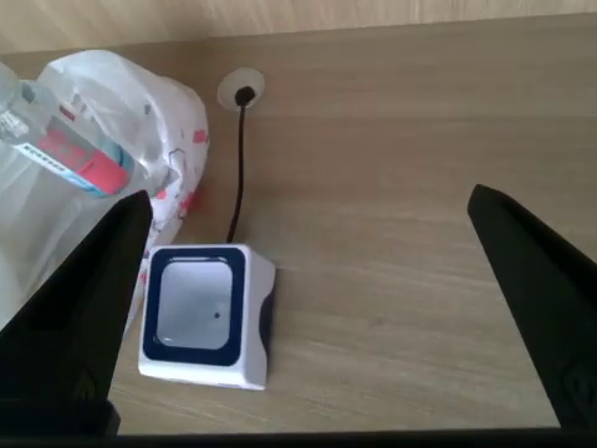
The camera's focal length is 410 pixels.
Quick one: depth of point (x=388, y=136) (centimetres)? 41.3 centimetres
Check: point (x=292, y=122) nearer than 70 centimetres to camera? Yes
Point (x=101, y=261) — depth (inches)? 3.5 inches
